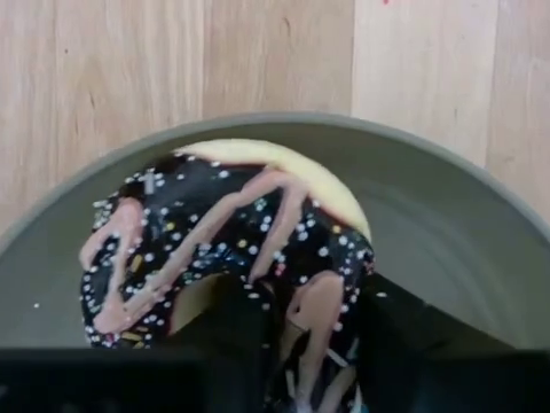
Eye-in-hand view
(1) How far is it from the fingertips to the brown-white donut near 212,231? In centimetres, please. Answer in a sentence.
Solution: Measured at the fingertips, my distance to the brown-white donut near 212,231 is 4 centimetres.
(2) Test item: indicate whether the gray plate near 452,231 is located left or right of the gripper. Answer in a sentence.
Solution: Relative to my fingers, the gray plate near 452,231 is on my right.
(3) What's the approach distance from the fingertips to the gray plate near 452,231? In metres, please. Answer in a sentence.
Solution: In the gripper's forward direction, the gap from the tips to the gray plate near 452,231 measures 0.02 metres.
